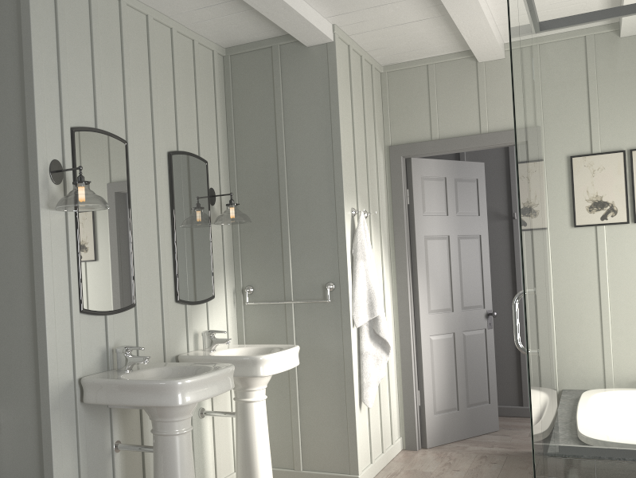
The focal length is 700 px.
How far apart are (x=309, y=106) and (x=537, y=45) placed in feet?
7.74

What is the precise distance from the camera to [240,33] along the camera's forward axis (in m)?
4.30

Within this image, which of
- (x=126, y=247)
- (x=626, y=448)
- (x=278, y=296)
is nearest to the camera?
(x=626, y=448)

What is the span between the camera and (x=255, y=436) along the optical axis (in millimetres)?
3774

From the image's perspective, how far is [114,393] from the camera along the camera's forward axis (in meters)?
2.90

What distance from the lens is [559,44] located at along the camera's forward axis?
6.87 ft

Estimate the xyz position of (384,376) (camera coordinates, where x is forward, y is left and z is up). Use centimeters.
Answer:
(439, -40, -85)

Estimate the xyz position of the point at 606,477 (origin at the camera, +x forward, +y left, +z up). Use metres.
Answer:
(2.02, -0.79, -0.66)

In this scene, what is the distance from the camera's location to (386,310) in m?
4.96

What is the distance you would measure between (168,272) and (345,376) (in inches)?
49.4

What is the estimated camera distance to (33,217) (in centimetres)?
287

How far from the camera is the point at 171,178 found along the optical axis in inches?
151

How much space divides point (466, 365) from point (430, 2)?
269 cm

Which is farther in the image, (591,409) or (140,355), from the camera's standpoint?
(140,355)

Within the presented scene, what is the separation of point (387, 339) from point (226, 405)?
1.07 meters

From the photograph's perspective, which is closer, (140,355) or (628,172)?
(628,172)

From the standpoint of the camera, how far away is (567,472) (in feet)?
6.73

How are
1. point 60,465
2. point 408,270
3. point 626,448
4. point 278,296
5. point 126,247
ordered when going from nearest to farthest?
1. point 626,448
2. point 60,465
3. point 126,247
4. point 278,296
5. point 408,270

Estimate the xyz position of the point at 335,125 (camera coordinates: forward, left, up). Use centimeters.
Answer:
(429, -10, 68)

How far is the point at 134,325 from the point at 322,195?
1.46m

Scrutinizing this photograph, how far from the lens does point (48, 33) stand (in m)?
3.01

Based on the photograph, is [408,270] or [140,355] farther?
[408,270]

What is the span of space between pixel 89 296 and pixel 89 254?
193 millimetres
